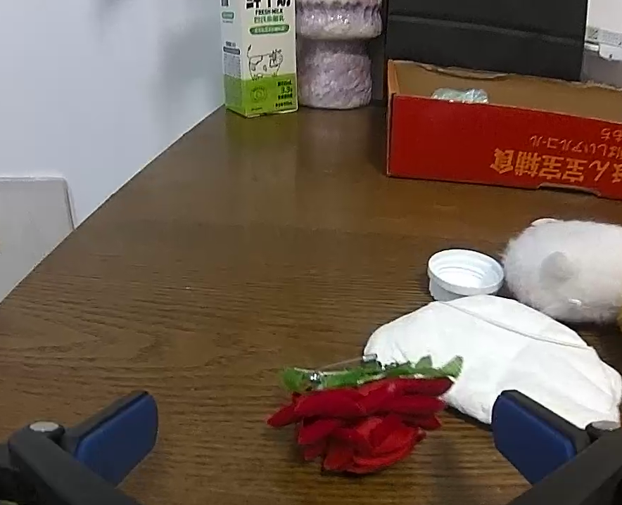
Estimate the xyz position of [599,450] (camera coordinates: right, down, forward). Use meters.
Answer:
(0.053, 0.036, 0.081)

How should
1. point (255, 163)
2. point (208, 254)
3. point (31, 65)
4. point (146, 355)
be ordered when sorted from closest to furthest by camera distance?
point (146, 355)
point (208, 254)
point (255, 163)
point (31, 65)

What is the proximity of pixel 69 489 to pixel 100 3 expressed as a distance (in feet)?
2.844

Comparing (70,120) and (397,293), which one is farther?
(70,120)

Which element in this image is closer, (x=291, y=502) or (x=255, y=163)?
(x=291, y=502)

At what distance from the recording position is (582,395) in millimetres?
192

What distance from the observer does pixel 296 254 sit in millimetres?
322

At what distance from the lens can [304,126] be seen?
0.591m

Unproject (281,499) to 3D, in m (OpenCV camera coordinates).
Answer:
(-0.010, 0.084, 0.167)

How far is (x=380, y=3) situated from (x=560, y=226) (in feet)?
1.549

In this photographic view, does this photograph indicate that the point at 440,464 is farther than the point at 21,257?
No

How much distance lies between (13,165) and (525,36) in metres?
0.919

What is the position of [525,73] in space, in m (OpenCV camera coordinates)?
(0.270, -0.228, 0.599)

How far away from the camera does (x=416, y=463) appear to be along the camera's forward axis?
17.9cm

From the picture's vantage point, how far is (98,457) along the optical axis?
4.10 inches

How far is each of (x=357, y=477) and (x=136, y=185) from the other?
33.6 centimetres

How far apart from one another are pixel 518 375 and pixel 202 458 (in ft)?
0.432

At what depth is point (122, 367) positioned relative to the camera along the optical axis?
0.742 feet

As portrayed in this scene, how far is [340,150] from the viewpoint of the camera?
0.507 meters

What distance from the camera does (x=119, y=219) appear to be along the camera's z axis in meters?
0.371

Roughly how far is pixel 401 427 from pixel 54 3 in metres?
0.896

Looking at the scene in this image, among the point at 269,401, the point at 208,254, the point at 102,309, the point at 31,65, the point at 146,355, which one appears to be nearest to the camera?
the point at 269,401

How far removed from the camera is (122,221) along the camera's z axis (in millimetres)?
368
